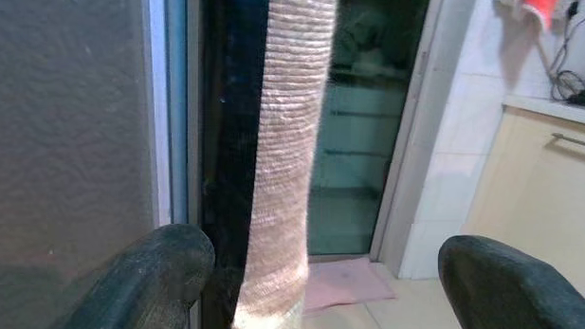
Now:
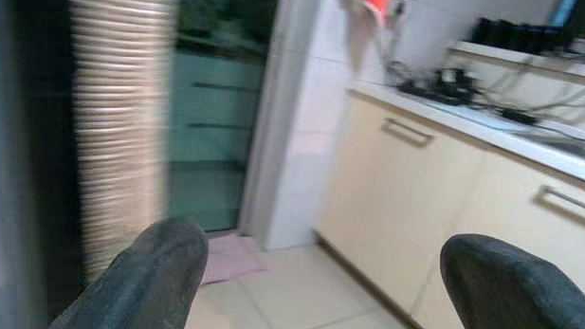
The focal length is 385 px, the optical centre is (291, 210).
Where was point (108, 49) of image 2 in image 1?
moved
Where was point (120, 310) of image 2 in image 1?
on the gripper
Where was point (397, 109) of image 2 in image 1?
[568, 122]
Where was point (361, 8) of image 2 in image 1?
[522, 13]
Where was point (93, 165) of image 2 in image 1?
moved
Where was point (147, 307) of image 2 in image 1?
on the gripper
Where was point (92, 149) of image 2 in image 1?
moved
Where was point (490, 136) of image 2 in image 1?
out of view
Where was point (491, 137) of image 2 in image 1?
out of view
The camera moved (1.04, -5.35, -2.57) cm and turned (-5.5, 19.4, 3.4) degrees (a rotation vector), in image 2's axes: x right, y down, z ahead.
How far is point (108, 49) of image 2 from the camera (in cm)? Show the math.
In image 1: it moved, so can't triangulate
Depth ≈ 9.2 cm
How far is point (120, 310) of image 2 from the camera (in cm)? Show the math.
In image 1: it moves with the camera, so can't triangulate
Depth ≈ 6.0 cm
